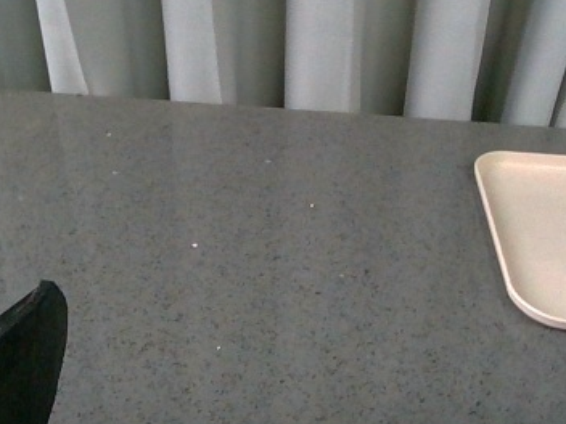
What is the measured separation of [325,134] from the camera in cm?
66.8

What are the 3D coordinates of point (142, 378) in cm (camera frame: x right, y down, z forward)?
(-8.6, 10.1, 39.4)

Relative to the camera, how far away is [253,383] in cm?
39.5

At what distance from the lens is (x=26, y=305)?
0.089 meters

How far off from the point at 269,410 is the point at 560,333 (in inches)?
8.00

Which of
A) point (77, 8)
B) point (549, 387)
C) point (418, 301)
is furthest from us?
point (77, 8)

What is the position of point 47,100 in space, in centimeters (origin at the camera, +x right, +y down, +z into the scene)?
(-27.1, -12.9, 72.2)

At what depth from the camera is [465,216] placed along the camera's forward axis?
547 millimetres

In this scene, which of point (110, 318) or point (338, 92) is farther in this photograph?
point (338, 92)

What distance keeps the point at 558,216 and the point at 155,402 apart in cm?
36.8

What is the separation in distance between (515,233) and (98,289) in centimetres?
32.9

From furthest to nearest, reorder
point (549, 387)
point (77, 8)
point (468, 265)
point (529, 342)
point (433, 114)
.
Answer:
point (433, 114) → point (77, 8) → point (468, 265) → point (529, 342) → point (549, 387)

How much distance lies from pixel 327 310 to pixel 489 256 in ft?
0.471

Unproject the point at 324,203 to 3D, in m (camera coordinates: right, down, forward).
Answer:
(0.035, -0.008, 0.559)

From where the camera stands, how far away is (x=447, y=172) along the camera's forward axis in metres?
0.605

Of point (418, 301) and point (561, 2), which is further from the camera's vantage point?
point (561, 2)

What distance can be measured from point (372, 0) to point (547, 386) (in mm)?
407

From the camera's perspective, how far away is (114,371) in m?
0.398

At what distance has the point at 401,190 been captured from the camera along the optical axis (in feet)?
1.901

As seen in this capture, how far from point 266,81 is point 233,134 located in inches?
3.80

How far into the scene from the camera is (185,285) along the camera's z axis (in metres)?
0.466

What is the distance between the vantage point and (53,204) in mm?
547

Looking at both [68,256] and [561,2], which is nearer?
[68,256]
